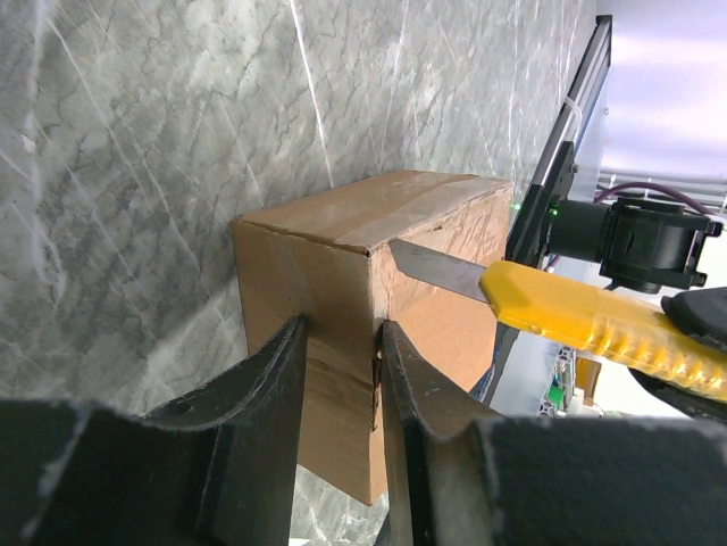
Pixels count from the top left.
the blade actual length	2.7 centimeters
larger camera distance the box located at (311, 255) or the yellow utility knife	The box
